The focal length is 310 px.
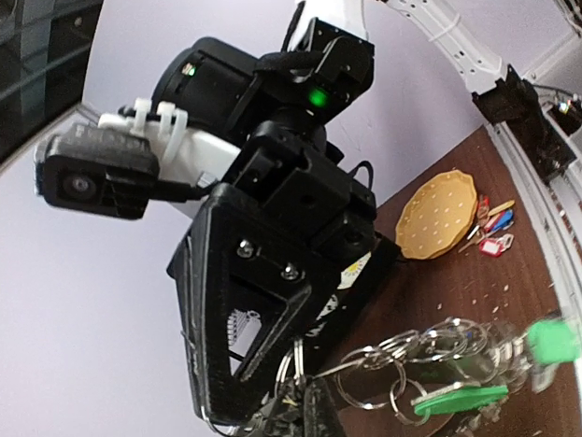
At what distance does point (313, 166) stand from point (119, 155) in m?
0.078

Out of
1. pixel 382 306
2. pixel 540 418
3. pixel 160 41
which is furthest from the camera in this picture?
pixel 160 41

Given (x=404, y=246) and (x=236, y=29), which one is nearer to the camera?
(x=404, y=246)

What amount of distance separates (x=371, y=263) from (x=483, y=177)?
26.6 cm

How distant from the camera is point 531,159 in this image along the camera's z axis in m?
0.397

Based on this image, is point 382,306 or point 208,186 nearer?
point 208,186

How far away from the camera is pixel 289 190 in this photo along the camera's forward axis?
0.404ft

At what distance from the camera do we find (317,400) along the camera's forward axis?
0.074m

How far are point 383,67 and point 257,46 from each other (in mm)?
283

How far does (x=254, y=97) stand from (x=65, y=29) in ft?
10.173

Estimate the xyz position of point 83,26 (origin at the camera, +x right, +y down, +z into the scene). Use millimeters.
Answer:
(-1979, -1832, 2167)

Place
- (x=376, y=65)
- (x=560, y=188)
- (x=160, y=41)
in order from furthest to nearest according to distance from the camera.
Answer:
(x=160, y=41) → (x=376, y=65) → (x=560, y=188)

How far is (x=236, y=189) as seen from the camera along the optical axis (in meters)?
0.128

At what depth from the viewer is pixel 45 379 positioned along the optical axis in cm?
47.6

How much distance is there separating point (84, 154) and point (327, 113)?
0.553 feet

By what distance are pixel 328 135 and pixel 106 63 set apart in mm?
674

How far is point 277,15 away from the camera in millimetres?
577

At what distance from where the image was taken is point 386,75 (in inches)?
23.82

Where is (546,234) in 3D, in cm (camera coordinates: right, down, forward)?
(34.1, 1.9, 32.5)

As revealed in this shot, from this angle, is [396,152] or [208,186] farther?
[396,152]

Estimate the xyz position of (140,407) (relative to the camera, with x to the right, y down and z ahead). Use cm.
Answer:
(-34.2, 42.0, 56.3)

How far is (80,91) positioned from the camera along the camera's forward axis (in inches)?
99.50

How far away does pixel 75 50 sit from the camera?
2192 millimetres
